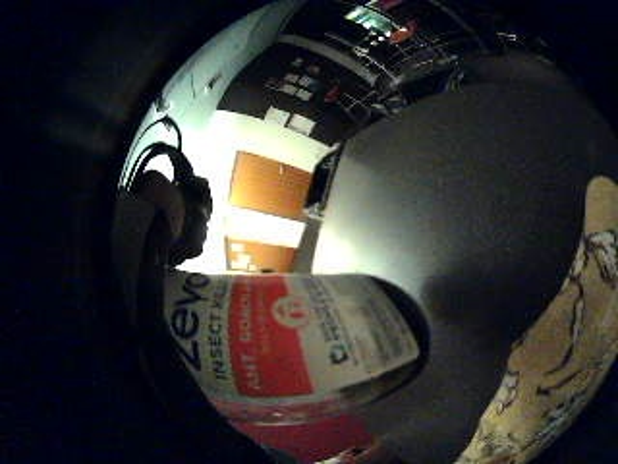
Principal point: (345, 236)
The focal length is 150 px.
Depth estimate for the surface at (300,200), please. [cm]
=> 67.0 cm
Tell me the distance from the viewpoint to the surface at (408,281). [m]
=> 0.079 m
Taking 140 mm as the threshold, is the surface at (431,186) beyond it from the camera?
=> Nope
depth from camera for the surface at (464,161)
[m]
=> 0.064 m
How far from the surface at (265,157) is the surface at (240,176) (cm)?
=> 14.3 cm
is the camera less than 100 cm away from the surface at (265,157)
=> Yep
